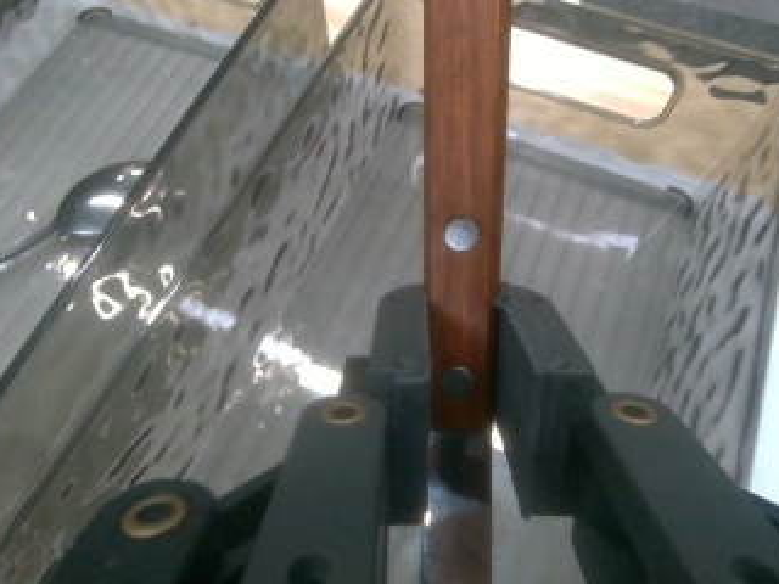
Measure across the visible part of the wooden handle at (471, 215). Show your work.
Actual span ≈ 1.1 cm
Edges: (427, 215), (500, 215)
Span in pixels = 500 - 427 = 73 px
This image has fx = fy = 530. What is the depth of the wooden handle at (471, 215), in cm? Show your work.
Depth = focal length · actual span / span in pixels = 530 · 1.1 / 73 = 8.0 cm
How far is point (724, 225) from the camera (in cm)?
20.0
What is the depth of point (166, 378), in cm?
15.1
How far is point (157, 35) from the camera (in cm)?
28.4
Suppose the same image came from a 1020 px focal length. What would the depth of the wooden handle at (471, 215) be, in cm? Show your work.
Depth = focal length · actual span / span in pixels = 1020 · 1.1 / 73 = 15.4 cm
